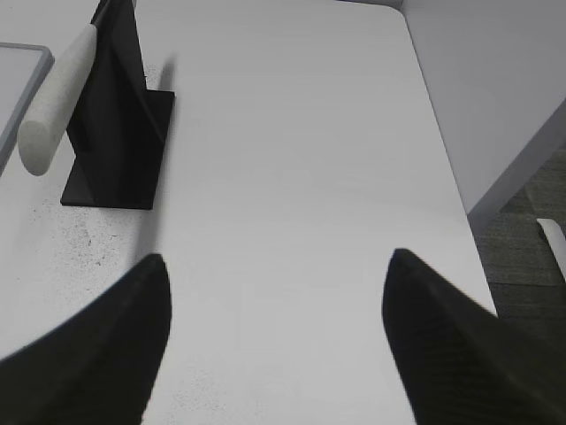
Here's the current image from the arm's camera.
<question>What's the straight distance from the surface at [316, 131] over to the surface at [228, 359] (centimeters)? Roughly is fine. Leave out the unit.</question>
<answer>26</answer>
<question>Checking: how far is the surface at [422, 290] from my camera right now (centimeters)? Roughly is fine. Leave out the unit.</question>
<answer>10</answer>
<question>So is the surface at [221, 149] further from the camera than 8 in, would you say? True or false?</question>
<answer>true</answer>
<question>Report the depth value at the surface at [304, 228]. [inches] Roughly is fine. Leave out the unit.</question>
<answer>16</answer>
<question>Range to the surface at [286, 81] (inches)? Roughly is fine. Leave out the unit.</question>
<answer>20</answer>
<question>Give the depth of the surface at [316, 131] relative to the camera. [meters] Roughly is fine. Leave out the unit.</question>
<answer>0.48</answer>
